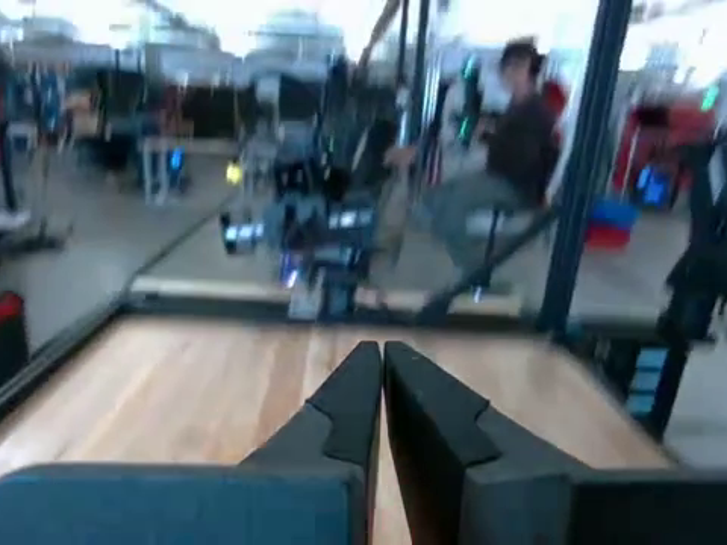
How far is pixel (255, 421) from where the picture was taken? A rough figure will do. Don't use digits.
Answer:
Fifty-six centimetres.
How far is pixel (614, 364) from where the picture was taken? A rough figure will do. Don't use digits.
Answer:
Eighty-five centimetres.
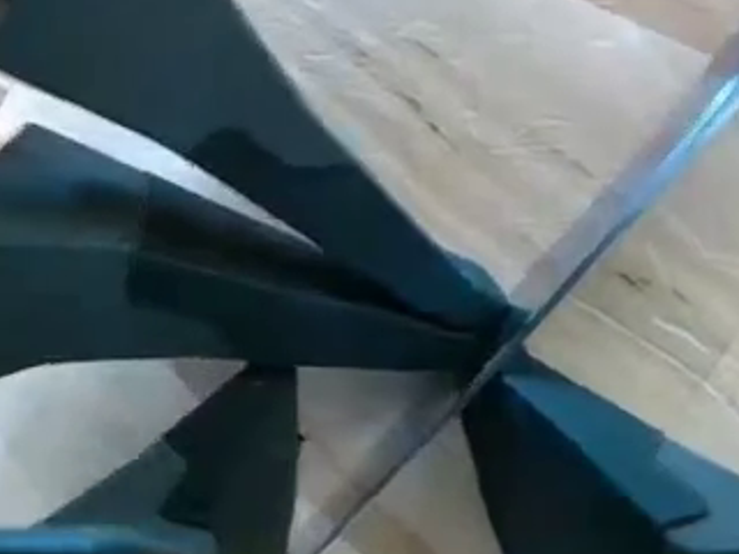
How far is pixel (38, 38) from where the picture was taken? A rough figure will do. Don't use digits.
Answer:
Seven centimetres.
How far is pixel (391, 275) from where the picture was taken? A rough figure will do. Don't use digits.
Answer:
Ten centimetres.
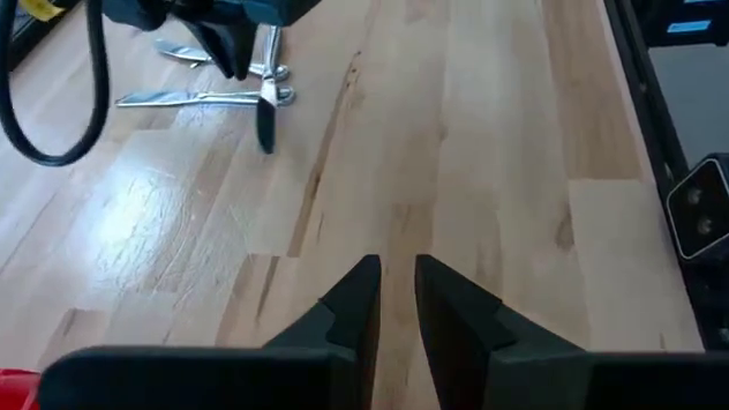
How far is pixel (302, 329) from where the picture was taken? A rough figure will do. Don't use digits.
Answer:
Six centimetres.
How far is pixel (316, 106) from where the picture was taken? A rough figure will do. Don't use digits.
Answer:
Thirty-five centimetres.
